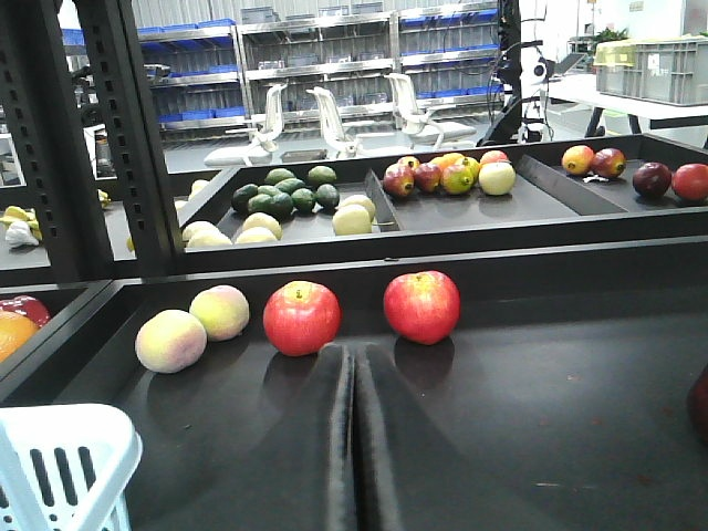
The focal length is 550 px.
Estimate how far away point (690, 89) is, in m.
2.024
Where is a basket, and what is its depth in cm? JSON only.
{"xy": [70, 458], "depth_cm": 36.9}
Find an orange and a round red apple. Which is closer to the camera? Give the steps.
Orange: at (18, 326), depth ≈ 69.5 cm
Round red apple: at (689, 183), depth ≈ 111.9 cm
Comparison: 69.5 < 111.9
Closer to the camera: orange
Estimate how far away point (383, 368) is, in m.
0.108
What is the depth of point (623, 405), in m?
0.559
